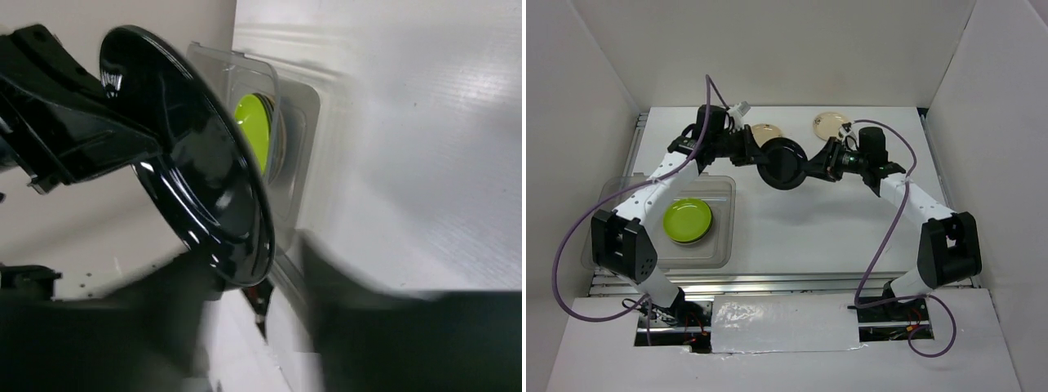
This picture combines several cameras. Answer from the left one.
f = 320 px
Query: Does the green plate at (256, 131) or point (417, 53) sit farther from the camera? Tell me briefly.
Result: The green plate at (256, 131), it's more distant.
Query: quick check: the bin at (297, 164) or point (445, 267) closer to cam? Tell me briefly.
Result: Point (445, 267) sits closer.
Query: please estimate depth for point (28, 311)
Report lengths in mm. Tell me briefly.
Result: Point (28, 311) sits about 65 mm away.
